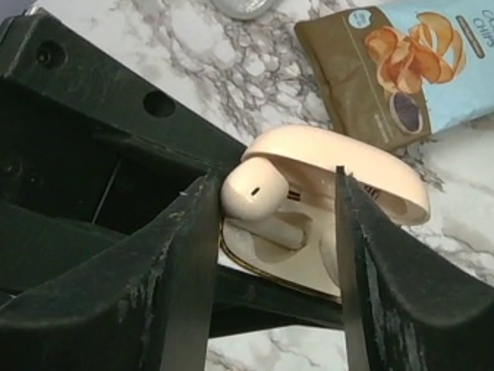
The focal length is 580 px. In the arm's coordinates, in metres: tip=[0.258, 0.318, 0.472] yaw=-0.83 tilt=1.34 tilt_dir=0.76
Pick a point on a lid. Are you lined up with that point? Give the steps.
Lid: at (307, 153)
Spot straight below the gripper: (276, 184)
Offset right in the picture ≈ 0.008 m
Offset up in the picture ≈ 0.007 m
Picture right, in the arm's axes = (cos(yaw), sin(yaw)) = (cos(-0.83), sin(-0.83)) = (0.675, -0.738)
Picture up, in the arm's axes = (-sin(yaw), cos(yaw)) = (0.738, 0.675)
Move = offset right × picture right + offset up × picture up = 0.008 × (0.675, -0.738) + 0.007 × (0.738, 0.675) = (0.011, -0.001) m
Target = tip + move = (0.258, 0.318) + (0.011, -0.001) = (0.269, 0.317) m
Distance to move = √(0.011² + (-0.001)²) = 0.011 m
Lined up (within 0.02 m)? 0.011 < 0.02, so yes
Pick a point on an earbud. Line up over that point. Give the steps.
Earbud: at (255, 189)
Spot straight below the gripper: (276, 184)
Offset right in the picture ≈ -0.005 m
Offset up in the picture ≈ -0.002 m
Picture right, in the arm's axes = (cos(yaw), sin(yaw)) = (cos(-0.83), sin(-0.83)) = (0.675, -0.738)
Picture up, in the arm's axes = (-sin(yaw), cos(yaw)) = (0.738, 0.675)
Move = offset right × picture right + offset up × picture up = -0.005 × (0.675, -0.738) + (-0.002) × (0.738, 0.675) = (-0.005, 0.002) m
Target = tip + move = (0.258, 0.318) + (-0.005, 0.002) = (0.253, 0.320) m
Distance to move = √((-0.005)² + 0.002²) = 0.005 m
Already lined up (within 0.02 m)? 0.005 < 0.02, so yes
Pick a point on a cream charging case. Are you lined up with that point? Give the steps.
Cream charging case: at (290, 252)
Spot straight below the gripper: (276, 184)
Offset right in the picture ≈ 0.003 m
Offset up in the picture ≈ -0.013 m
Picture right, in the arm's axes = (cos(yaw), sin(yaw)) = (cos(-0.83), sin(-0.83)) = (0.675, -0.738)
Picture up, in the arm's axes = (-sin(yaw), cos(yaw)) = (0.738, 0.675)
Move = offset right × picture right + offset up × picture up = 0.003 × (0.675, -0.738) + (-0.013) × (0.738, 0.675) = (-0.008, -0.011) m
Target = tip + move = (0.258, 0.318) + (-0.008, -0.011) = (0.250, 0.307) m
Distance to move = √((-0.008)² + (-0.011)²) = 0.014 m
Lined up (within 0.02 m)? 0.014 < 0.02, so yes
